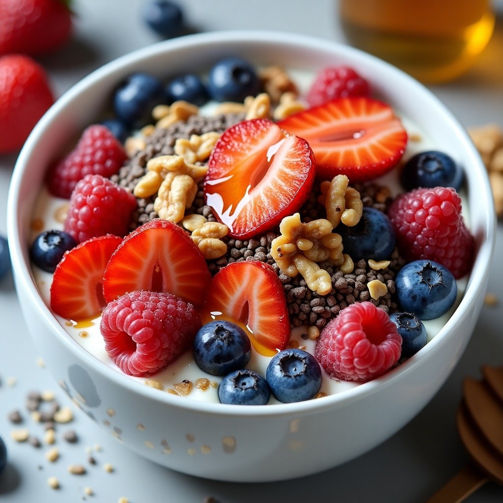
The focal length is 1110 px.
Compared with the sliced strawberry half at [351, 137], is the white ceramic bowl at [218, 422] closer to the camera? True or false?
true

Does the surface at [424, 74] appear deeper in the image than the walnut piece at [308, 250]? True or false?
true

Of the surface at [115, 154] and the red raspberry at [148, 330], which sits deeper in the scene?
the surface at [115, 154]

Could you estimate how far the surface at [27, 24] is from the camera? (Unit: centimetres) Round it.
41 centimetres

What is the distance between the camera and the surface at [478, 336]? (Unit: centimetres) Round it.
35 centimetres

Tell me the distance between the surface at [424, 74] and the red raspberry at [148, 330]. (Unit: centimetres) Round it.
19 centimetres

